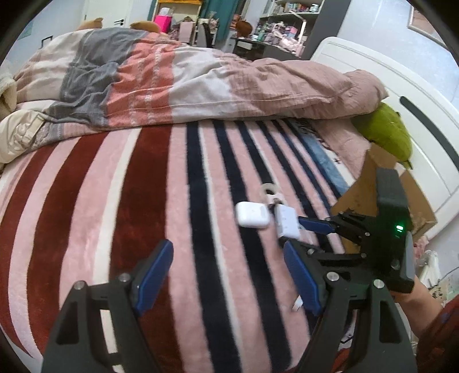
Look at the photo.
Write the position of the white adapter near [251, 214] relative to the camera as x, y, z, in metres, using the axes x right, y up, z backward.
(0.033, -0.030, -0.259)
